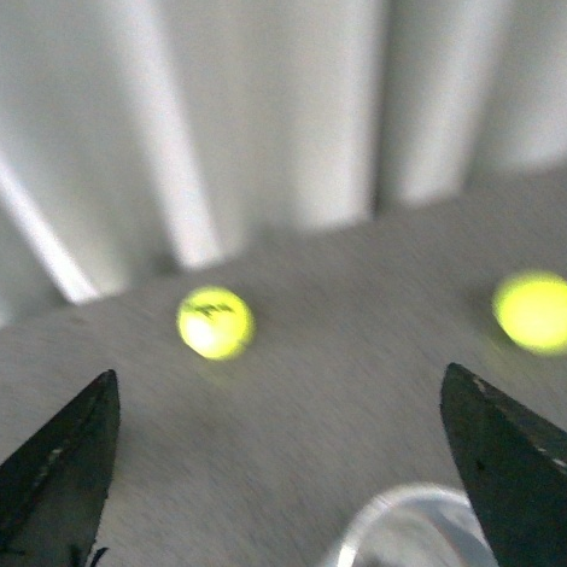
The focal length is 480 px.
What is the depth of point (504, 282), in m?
0.52
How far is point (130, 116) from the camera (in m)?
0.43
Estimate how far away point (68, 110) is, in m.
0.41
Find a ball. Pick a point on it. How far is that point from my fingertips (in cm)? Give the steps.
Where the fingertips would meet: at (269, 385), depth: about 10.2 cm
Ball: at (216, 325), depth: about 45.9 cm
Ahead = object depth - fingertip depth = 45.9 - 10.2 = 35.7 cm
Right of the fingertips: about -2.0 cm
Down from the fingertips: about 1.7 cm
Straight-line distance = sqrt(ahead^2 + right^2 + down^2) = sqrt(35.7^2 + (-2.0)^2 + 1.7^2) = 35.8 cm
